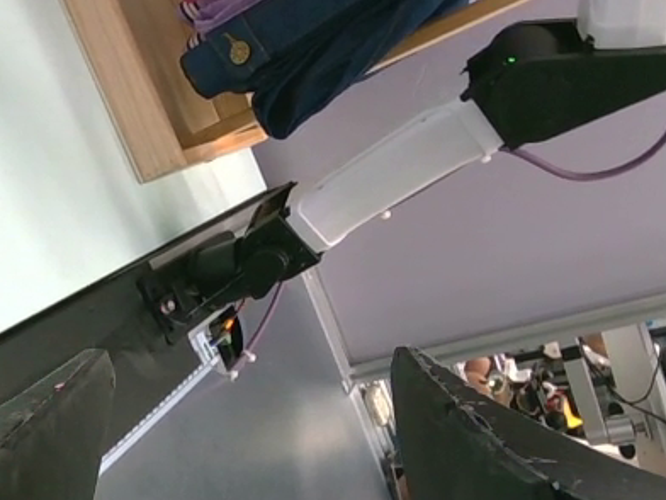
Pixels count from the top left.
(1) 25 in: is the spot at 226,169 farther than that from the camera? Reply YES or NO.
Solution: YES.
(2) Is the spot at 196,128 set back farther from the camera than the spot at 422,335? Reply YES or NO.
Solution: NO.
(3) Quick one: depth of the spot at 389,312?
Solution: About 39.0 in.
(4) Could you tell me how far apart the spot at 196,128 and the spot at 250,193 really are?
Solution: About 5.1 in.
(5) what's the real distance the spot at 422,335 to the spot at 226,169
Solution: About 14.8 in.
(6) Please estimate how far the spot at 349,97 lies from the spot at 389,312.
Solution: About 12.3 in.
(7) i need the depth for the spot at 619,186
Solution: About 34.2 in.
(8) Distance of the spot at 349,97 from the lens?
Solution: About 36.1 in.
